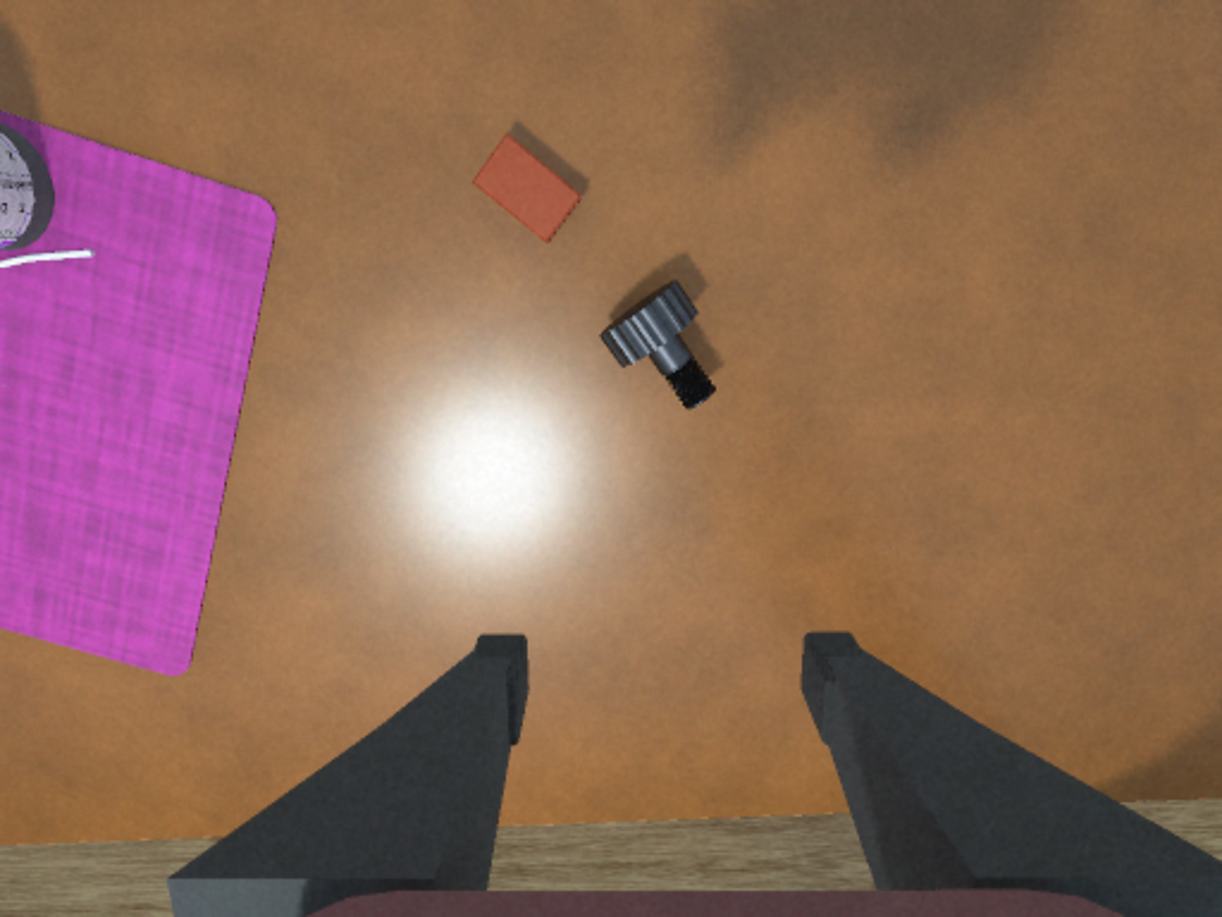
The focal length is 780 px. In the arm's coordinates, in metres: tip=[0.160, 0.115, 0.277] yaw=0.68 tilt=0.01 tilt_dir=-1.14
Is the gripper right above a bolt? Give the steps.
Bolt: at (662, 342)
Going straight down, the gripper lands at: (637, 392)
Offset right in the picture ≈ 0.011 m
Offset up in the picture ≈ 0.034 m
Picture right, in the arm's axes = (cos(yaw), sin(yaw)) = (cos(0.68), sin(0.68)) = (0.778, 0.629)
Picture up, in the arm's axes = (-sin(yaw), cos(yaw)) = (-0.629, 0.778)
Move = offset right · picture right + offset up · picture up = 0.011 · (0.778, 0.629) + 0.034 · (-0.629, 0.778) = (-0.013, 0.033) m
Target = tip + move = (0.160, 0.115) + (-0.013, 0.033) = (0.147, 0.148) m
Distance to move = √((-0.013)² + 0.033²) = 0.035 m
Lined up (within 0.02 m)? 0.035 ≥ 0.02, so no
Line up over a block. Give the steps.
Block: at (528, 189)
Going straight down, the gripper lands at: (637, 392)
Offset right in the picture ≈ -0.055 m
Offset up in the picture ≈ 0.106 m
Picture right, in the arm's axes = (cos(yaw), sin(yaw)) = (cos(0.68), sin(0.68)) = (0.778, 0.629)
Picture up, in the arm's axes = (-sin(yaw), cos(yaw)) = (-0.629, 0.778)
Move = offset right · picture right + offset up · picture up = -0.055 · (0.778, 0.629) + 0.106 · (-0.629, 0.778) = (-0.109, 0.048) m
Target = tip + move = (0.160, 0.115) + (-0.109, 0.048) = (0.051, 0.163) m
Distance to move = √((-0.109)² + 0.048²) = 0.119 m
Lined up before moving (within 0.02 m)? 0.119 ≥ 0.02, so no
